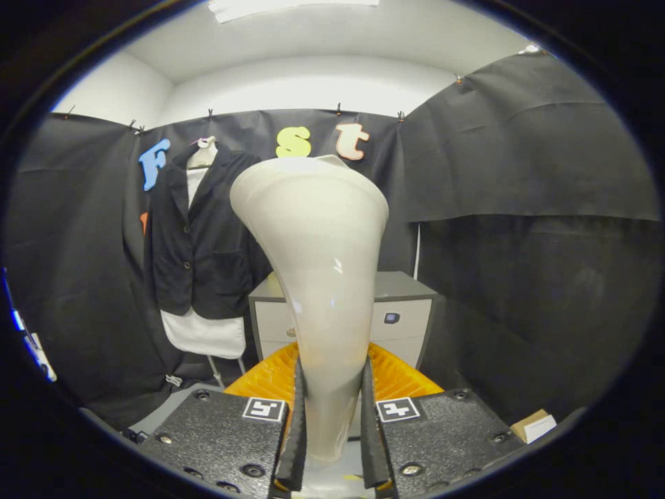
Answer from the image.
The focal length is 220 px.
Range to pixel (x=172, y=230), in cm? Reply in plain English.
Along the camera's viewing axis, pixel (x=172, y=230) is 60 cm out.
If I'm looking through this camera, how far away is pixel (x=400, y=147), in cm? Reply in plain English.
Looking through the camera, pixel (x=400, y=147) is about 117 cm away.
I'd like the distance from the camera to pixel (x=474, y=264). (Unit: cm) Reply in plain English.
From the lens, pixel (x=474, y=264) is about 78 cm away.
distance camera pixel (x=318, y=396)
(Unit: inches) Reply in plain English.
Seen from the camera, pixel (x=318, y=396) lies at a depth of 4 in.
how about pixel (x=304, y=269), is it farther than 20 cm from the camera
no
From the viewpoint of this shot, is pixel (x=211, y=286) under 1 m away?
yes
